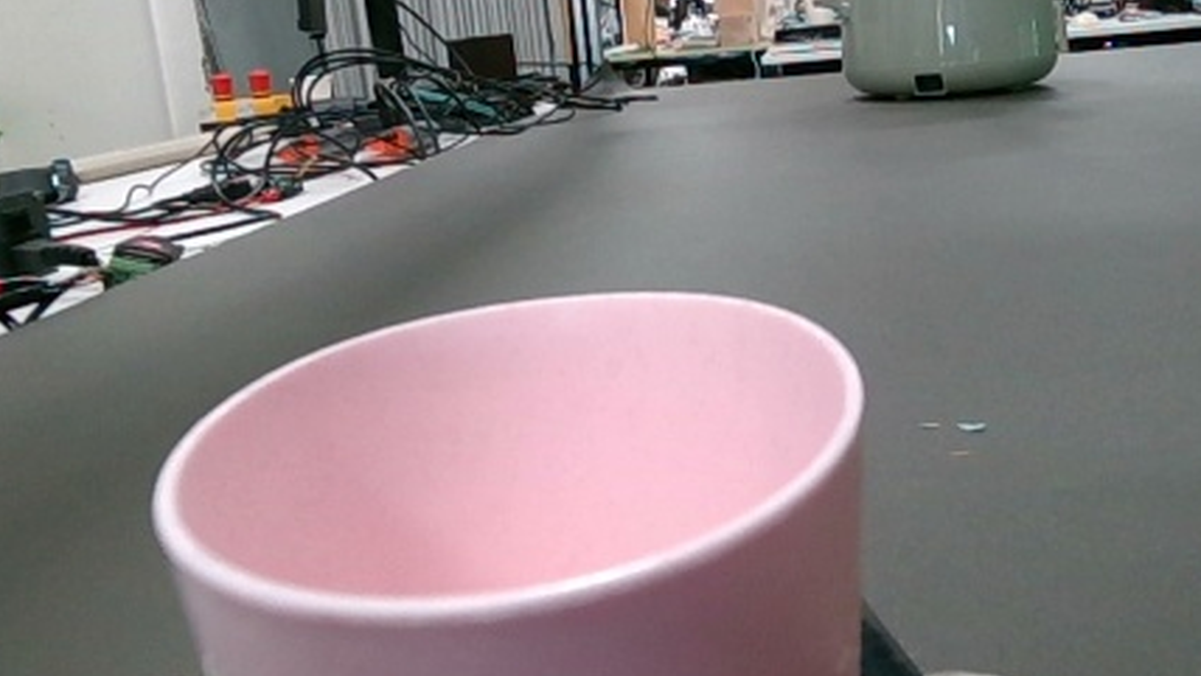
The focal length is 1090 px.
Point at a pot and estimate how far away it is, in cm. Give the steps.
Pixel: (949, 18)
Opposite edges: (842, 15), (1052, 2)
Size in the image = √((1052 − 842)² + (15 − 2)²) = 210 px
Actual size ≈ 23.2 cm
Distance from the camera = focal length × actual size / size in the image = 1090 × 23.2 / 210 = 120.4 cm
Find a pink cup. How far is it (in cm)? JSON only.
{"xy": [520, 559], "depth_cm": 15.2}
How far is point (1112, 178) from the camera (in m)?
0.658
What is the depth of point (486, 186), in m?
0.883
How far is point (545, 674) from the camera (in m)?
0.088
